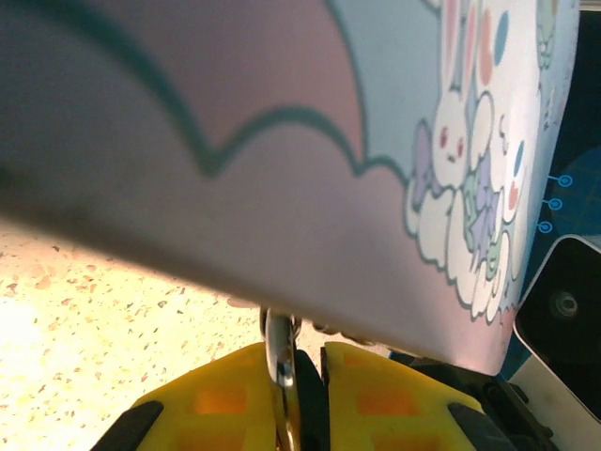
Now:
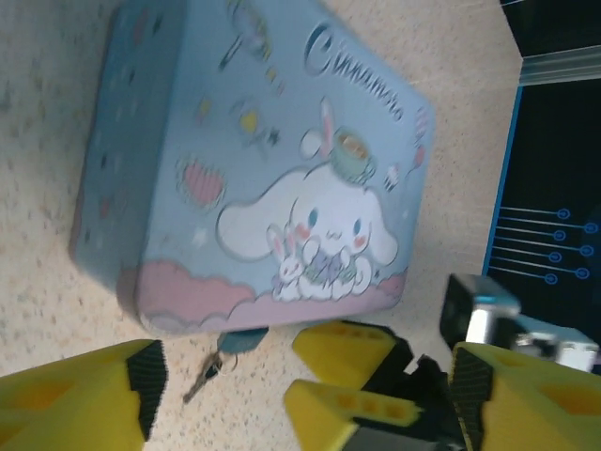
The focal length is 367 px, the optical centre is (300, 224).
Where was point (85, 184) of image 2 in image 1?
out of view
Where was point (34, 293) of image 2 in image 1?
out of view
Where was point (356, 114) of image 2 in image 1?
out of view
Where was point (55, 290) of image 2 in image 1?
out of view
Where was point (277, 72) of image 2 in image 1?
out of view
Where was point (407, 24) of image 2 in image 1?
out of view
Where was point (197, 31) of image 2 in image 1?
out of view
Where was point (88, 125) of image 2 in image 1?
out of view
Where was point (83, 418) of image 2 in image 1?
on the gripper
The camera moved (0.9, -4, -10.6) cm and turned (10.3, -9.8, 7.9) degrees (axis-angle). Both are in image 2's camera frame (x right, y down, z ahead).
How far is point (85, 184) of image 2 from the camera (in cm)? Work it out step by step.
In image 1: out of view, so can't triangulate
Estimated depth ~ 15.1 cm
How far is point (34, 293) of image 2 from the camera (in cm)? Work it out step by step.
In image 1: out of view, so can't triangulate
Estimated depth ~ 15.0 cm
